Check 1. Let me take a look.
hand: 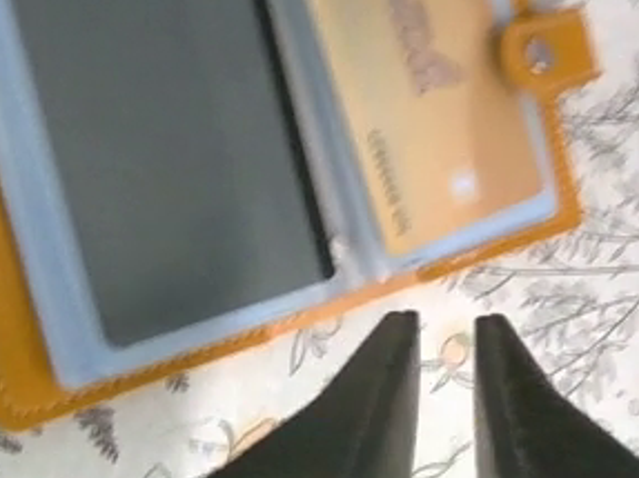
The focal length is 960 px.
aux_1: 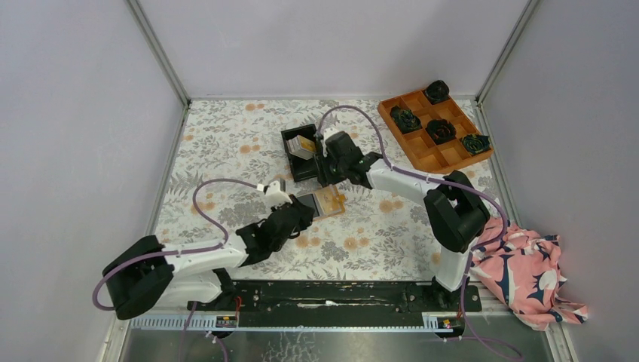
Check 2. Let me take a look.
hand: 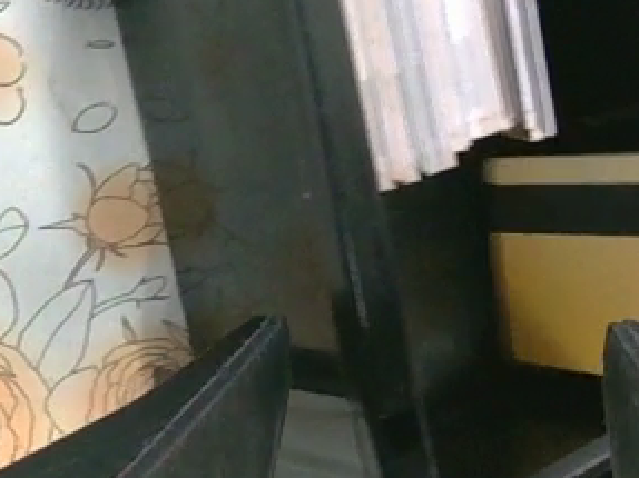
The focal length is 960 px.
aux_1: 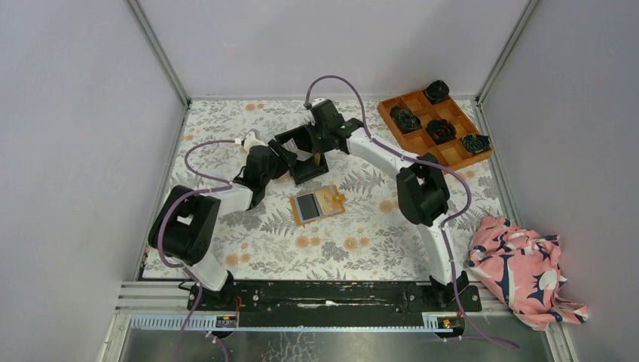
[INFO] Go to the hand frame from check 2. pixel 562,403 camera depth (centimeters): 23
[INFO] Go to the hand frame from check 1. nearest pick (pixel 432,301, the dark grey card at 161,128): dark grey card at 161,128
